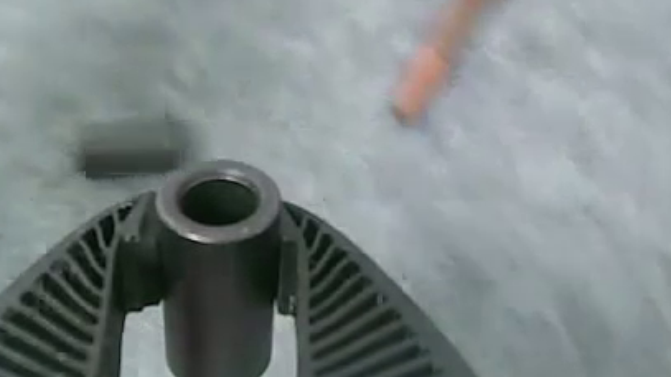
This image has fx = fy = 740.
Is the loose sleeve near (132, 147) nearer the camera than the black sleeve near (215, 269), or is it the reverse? the black sleeve
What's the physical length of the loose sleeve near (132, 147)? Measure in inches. ~1.6 inches
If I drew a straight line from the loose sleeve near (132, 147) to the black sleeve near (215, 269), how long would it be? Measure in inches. ~5.4 inches
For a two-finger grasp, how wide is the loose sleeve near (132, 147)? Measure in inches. ~0.7 inches
